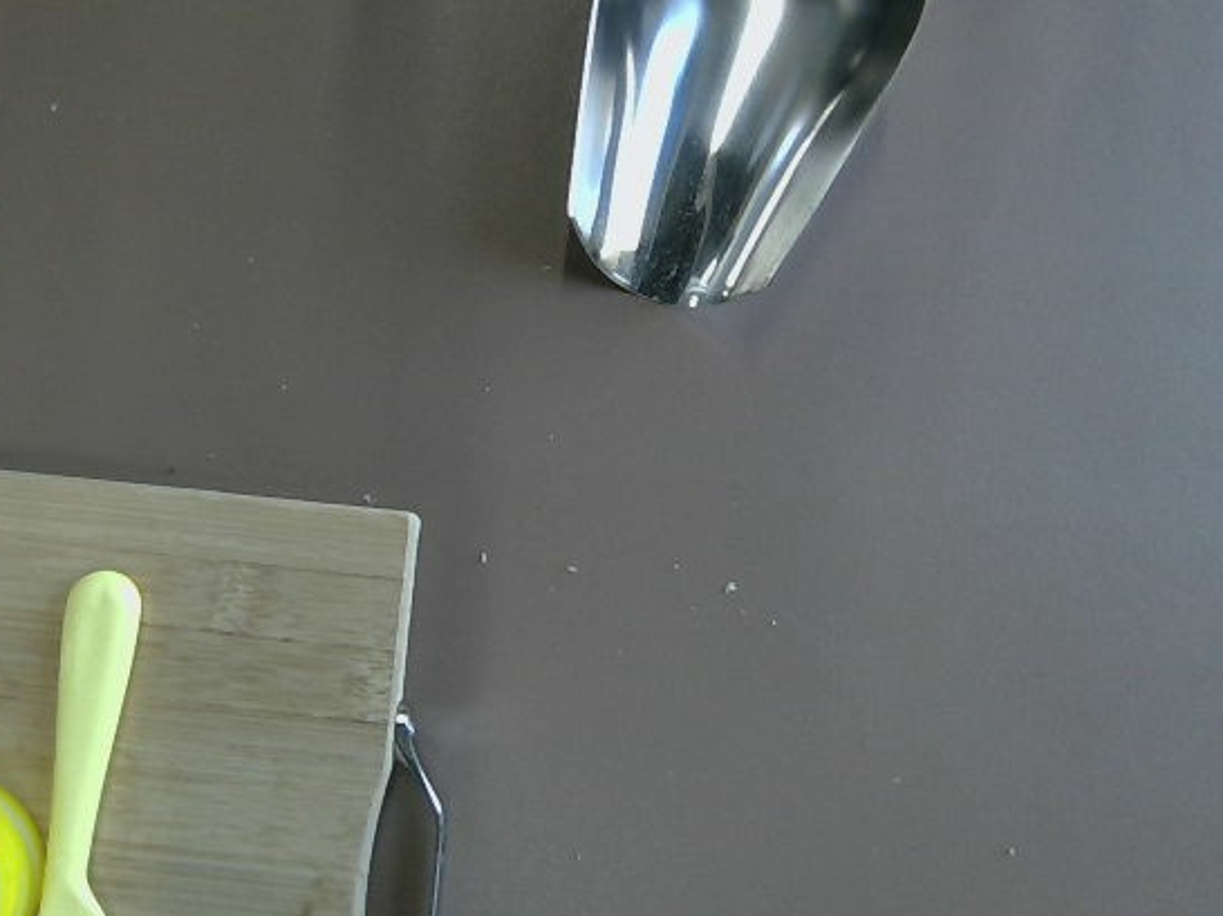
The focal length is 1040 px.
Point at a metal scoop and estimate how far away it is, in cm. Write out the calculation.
Location: (758, 10)
Edges: (585, 63), (876, 100)
Size in the image = √((876 − 585)² + (100 − 63)²) = 293 px
True size ≈ 9.1 cm
Distance from the camera = focal length × true size / size in the image = 1040 × 9.1 / 293 = 32.3 cm
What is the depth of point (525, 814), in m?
0.335
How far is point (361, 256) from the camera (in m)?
0.345
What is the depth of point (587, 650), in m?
0.337
